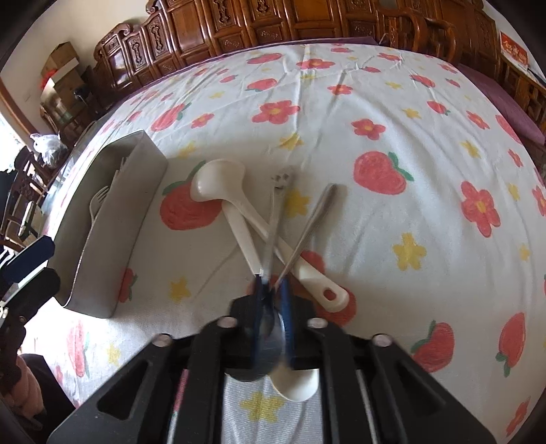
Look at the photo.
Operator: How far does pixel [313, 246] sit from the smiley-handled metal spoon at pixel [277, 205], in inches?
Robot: 1.7
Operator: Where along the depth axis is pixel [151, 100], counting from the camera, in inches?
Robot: 16.0
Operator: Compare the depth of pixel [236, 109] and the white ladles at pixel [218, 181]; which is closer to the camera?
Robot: white ladles at pixel [218, 181]
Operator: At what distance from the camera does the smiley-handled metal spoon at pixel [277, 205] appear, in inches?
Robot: 6.3
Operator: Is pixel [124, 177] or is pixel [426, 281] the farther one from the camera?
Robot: pixel [124, 177]
